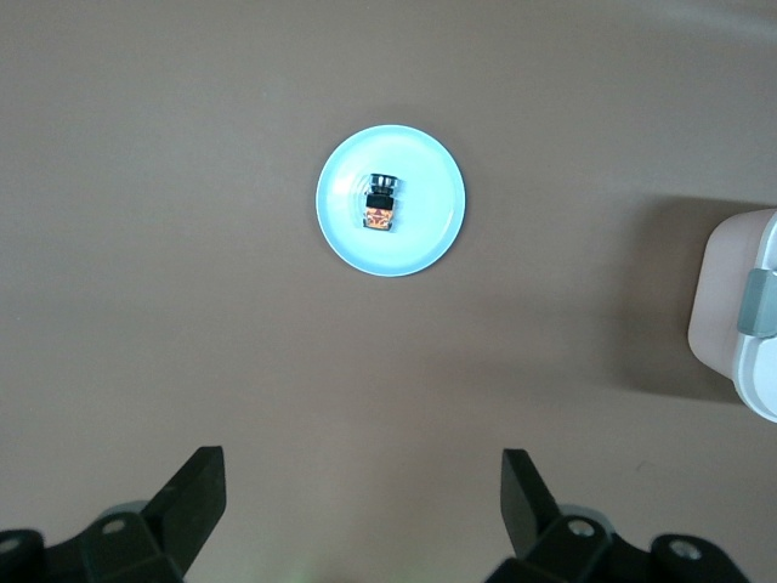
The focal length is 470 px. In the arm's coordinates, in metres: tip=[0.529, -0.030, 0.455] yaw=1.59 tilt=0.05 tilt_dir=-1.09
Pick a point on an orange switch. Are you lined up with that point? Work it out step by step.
Orange switch: pixel (380, 203)
Going straight down, the gripper lands at: (400, 305)
Offset right in the image ~ -0.020 m
Offset up in the image ~ 0.130 m
Image right, in the arm's axes = (cos(yaw), sin(yaw)) = (cos(1.59), sin(1.59)) = (-0.019, 1.000)
Image up, in the arm's axes = (-sin(yaw), cos(yaw)) = (-1.000, -0.019)
Move = offset right * image right + offset up * image up = -0.020 * (-0.019, 1.000) + 0.130 * (-1.000, -0.019) = (-0.130, -0.022) m
New position = tip + move = (0.529, -0.030) + (-0.130, -0.022) = (0.399, -0.052) m
Distance to move = sqrt((-0.130)**2 + (-0.022)**2) = 0.132 m
Lined up (within 0.02 m)? 0.132 >= 0.02, so no
